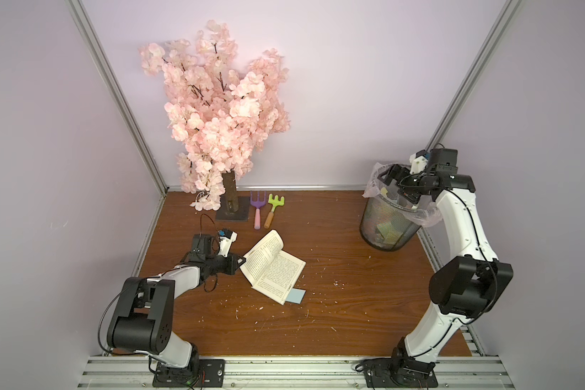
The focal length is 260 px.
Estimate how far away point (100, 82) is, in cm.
85.1
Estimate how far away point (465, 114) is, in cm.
90.9
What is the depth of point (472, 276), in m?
0.472
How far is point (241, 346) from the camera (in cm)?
80.5
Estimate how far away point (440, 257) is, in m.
1.046
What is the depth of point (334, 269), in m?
0.963
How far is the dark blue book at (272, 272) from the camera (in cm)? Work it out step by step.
Endpoints: (252, 289), (291, 255)
True size ≈ 19.2 cm
Apparent size = √((291 - 252)² + (289 - 255)²) = 52 px
Distance = focal length · true size / apparent size = 260 · 19.2 / 52 = 96.0 cm
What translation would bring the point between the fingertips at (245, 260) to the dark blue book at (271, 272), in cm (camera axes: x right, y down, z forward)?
9.5, 5.0, 2.0
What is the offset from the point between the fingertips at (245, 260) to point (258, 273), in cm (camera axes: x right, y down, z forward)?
4.7, 4.5, -2.2
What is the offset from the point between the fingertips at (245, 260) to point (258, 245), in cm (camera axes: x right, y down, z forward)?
4.7, -4.9, 1.6
